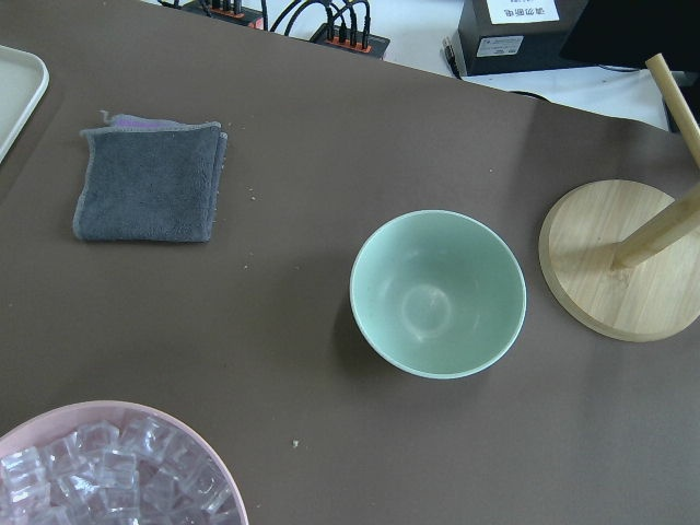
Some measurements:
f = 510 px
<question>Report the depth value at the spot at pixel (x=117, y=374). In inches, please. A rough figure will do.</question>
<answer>17 inches.</answer>
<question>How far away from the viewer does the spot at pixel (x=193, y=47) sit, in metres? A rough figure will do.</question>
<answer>0.54 metres.</answer>
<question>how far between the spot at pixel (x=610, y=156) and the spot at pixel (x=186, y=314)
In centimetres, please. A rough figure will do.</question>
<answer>43 centimetres.</answer>
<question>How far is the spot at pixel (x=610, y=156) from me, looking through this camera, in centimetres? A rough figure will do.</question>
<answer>49 centimetres.</answer>
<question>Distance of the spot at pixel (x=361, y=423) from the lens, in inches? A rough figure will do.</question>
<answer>16 inches.</answer>
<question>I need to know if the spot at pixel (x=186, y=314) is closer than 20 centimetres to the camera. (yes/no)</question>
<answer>No.</answer>
